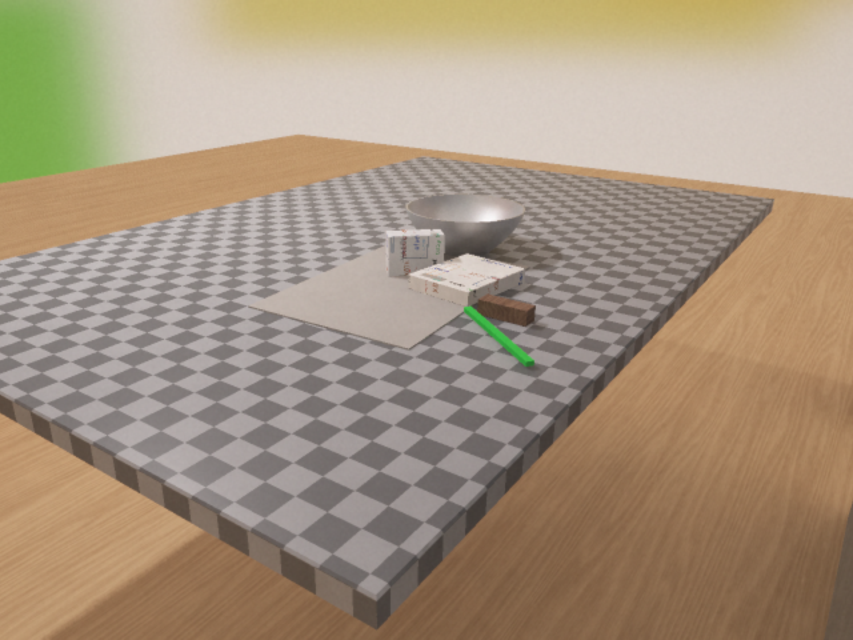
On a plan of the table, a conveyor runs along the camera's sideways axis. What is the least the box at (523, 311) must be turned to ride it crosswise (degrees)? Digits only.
57
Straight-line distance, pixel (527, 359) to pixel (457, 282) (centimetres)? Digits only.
20.3
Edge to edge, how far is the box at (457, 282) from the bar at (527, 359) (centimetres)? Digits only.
1.0
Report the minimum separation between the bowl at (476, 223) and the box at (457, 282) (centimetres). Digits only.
2.2
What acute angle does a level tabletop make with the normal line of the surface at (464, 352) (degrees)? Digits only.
90
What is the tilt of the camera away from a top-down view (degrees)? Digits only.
68
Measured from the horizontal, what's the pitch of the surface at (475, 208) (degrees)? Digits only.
60
